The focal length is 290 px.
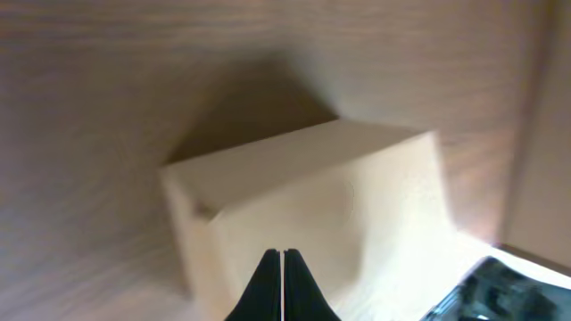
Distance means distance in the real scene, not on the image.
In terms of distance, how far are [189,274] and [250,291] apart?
0.208m

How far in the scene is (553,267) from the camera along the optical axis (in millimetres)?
721

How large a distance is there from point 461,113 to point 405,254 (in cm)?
33.4

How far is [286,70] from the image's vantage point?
25.5 cm

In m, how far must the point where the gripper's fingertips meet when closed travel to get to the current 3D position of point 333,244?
0.093

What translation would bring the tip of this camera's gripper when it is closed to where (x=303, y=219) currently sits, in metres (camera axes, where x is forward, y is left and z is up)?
(0.070, -0.011, 0.000)

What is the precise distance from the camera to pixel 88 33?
0.170 m

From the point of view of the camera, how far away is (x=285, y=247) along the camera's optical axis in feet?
0.528

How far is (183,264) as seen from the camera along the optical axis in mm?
243

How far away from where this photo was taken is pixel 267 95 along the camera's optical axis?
250mm

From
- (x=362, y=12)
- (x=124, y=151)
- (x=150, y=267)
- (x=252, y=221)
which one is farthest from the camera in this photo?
(x=362, y=12)

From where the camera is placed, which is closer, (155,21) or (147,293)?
(155,21)

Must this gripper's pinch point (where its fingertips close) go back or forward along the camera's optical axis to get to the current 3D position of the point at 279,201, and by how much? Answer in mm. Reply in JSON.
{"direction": "forward", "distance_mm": 60}

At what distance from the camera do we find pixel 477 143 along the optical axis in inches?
20.72

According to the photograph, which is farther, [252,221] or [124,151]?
[124,151]

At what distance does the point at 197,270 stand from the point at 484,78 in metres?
0.525

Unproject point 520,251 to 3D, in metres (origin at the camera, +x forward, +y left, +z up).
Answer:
(0.771, -0.630, -0.244)

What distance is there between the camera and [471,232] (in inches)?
24.43

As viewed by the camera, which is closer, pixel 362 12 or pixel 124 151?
pixel 124 151

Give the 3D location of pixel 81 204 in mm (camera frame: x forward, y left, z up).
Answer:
(190, 135, -29)

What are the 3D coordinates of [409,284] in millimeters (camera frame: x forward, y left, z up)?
(239, -102, -103)

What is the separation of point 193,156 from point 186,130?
0.068ft

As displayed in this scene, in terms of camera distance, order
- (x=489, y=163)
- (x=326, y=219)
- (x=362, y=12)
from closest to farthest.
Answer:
1. (x=326, y=219)
2. (x=362, y=12)
3. (x=489, y=163)

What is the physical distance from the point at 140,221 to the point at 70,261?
1.91 inches

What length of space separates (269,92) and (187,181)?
112mm

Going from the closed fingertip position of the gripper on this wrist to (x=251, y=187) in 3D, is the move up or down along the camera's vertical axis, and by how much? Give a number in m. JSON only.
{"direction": "up", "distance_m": 0.019}

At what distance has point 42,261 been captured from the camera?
0.185 m
